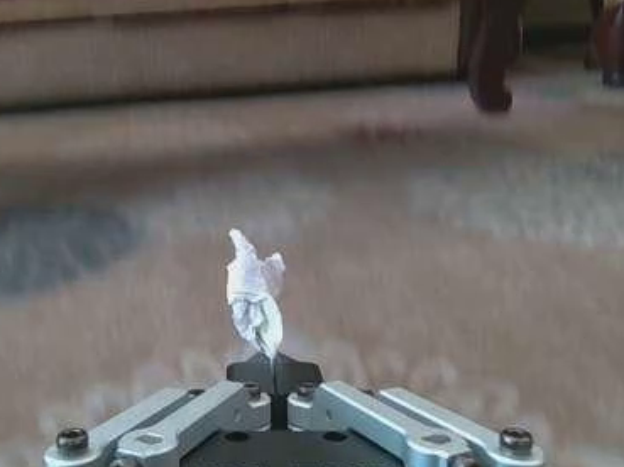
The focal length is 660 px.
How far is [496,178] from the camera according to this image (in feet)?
3.678

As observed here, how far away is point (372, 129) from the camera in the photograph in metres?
1.502

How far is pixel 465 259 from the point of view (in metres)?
0.802

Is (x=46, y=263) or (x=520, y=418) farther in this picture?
(x=46, y=263)

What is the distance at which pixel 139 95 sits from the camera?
1.889 metres

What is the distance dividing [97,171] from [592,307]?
89.4 cm

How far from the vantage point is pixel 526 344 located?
620 millimetres

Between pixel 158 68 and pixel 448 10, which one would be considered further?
pixel 448 10

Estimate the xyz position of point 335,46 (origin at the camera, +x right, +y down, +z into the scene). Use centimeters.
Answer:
(6.6, -55.1, 195.5)

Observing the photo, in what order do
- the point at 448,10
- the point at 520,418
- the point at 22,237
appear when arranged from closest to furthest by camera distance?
the point at 520,418
the point at 22,237
the point at 448,10

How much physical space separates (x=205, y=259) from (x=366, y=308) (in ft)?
0.743

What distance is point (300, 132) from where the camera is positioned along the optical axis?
58.62 inches

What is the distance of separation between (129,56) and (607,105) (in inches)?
49.42

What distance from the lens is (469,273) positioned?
76.5 centimetres

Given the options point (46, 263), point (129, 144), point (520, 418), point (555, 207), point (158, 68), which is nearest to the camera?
point (520, 418)

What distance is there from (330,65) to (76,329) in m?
1.481

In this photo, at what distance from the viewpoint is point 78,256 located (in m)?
0.830

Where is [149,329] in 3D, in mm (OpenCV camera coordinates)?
(-162, 95, 648)

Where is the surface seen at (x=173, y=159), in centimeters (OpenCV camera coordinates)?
(-27.8, -14.8, 129.9)

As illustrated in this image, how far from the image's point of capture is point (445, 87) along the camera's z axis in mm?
2065

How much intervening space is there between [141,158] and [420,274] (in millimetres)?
755

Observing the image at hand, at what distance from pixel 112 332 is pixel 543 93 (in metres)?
1.572

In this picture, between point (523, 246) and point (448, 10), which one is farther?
point (448, 10)
